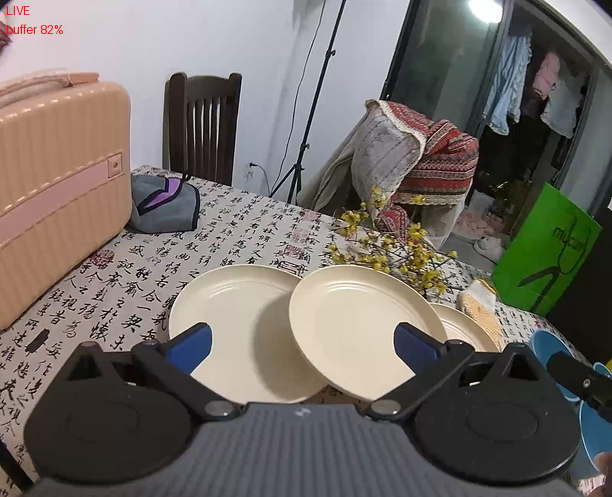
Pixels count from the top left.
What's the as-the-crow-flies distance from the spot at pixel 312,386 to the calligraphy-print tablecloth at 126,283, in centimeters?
27.4

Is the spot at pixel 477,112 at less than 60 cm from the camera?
no

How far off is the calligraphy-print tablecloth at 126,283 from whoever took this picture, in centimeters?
33.3

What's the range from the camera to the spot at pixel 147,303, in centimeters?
32.0

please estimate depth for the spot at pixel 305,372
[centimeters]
30.3

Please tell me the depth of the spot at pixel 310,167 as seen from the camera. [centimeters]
173.8

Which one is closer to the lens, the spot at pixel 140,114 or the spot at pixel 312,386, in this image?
spot at pixel 312,386

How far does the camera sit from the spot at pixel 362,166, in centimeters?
94.8

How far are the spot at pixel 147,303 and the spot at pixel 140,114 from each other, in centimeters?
49.8

